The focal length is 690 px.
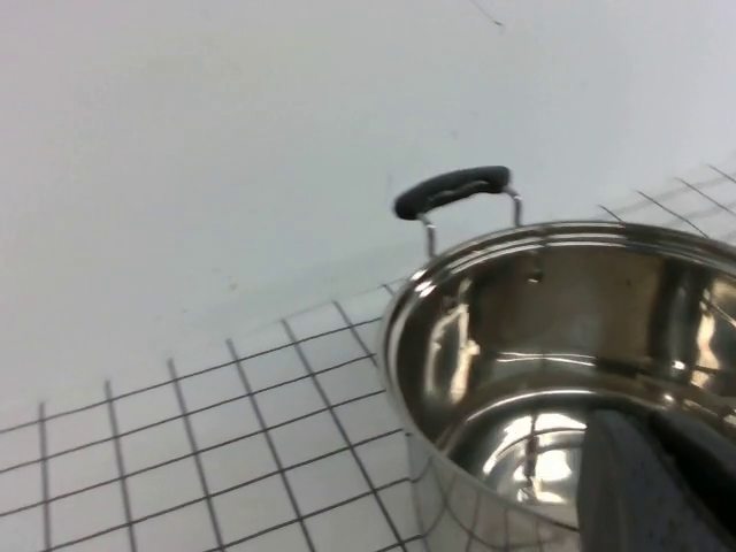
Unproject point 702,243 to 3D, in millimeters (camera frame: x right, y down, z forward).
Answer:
(190, -24, 394)

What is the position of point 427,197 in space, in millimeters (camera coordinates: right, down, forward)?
(40, -56, 438)

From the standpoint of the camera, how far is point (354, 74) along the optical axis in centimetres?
48.8

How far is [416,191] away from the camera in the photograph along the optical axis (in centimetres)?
44.0

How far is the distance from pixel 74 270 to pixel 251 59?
0.18 metres

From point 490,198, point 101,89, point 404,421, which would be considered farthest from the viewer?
point 490,198

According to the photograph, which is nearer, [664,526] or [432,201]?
[664,526]

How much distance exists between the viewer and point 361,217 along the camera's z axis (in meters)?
0.56

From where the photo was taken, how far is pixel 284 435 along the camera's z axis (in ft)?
1.54

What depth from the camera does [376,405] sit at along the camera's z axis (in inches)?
19.13

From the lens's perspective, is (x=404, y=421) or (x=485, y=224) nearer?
(x=404, y=421)

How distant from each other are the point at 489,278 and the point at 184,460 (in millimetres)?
230

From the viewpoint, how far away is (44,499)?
17.27 inches

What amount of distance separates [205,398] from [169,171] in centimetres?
16.4

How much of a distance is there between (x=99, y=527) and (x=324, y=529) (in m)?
0.14

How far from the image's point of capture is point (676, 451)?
9.5 cm

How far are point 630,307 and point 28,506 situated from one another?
39.0 cm

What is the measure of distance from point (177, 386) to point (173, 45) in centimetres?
24.0

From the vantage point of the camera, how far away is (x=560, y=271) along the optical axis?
0.43m

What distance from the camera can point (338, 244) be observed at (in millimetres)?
555

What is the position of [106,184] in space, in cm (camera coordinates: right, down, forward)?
(-16.2, -6.3, 43.9)

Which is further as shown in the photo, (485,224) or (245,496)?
(485,224)

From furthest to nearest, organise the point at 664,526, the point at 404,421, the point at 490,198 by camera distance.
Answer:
the point at 490,198 → the point at 404,421 → the point at 664,526
